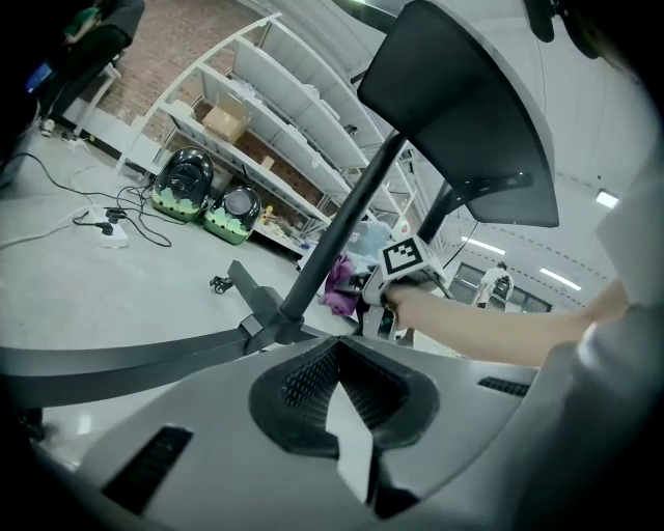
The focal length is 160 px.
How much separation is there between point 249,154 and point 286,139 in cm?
58.0

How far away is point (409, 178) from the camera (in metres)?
2.520

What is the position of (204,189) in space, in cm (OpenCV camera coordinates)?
(-75.6, -42.3, 71.3)

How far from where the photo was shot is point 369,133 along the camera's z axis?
1.646 metres

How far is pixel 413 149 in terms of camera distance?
7.537ft

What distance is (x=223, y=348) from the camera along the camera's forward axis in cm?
16.9

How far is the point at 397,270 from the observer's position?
0.204 metres

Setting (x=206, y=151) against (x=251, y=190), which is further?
(x=206, y=151)

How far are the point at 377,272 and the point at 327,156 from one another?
7.504 feet

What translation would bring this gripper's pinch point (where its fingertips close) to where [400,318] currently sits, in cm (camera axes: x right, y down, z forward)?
(8.7, 2.9, 9.5)

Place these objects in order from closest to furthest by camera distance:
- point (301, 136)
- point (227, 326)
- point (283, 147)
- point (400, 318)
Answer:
point (400, 318), point (227, 326), point (301, 136), point (283, 147)

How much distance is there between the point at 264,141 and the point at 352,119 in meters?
1.115

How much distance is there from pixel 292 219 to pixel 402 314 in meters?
2.123

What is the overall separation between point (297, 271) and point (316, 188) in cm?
133.4

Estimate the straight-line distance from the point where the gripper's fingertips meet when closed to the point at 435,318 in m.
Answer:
0.134

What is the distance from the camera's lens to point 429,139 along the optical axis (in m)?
0.257

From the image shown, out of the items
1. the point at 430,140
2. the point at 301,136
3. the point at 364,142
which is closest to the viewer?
the point at 430,140

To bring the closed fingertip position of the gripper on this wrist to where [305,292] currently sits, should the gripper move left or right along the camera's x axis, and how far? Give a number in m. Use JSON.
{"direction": "left", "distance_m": 0.065}

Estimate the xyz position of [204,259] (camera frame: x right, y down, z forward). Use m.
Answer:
(-0.560, -0.007, 0.565)

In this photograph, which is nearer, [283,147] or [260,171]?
[260,171]

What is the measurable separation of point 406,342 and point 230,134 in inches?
56.79

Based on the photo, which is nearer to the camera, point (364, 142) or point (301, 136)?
point (301, 136)

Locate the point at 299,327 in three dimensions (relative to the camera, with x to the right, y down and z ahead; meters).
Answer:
(-0.074, 0.140, 0.313)

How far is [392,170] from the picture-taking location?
6.897 feet

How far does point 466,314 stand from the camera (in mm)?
150

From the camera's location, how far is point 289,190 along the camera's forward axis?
4.327 ft

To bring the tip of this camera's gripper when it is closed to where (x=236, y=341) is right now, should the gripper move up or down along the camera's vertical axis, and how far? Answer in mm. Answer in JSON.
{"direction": "down", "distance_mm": 62}
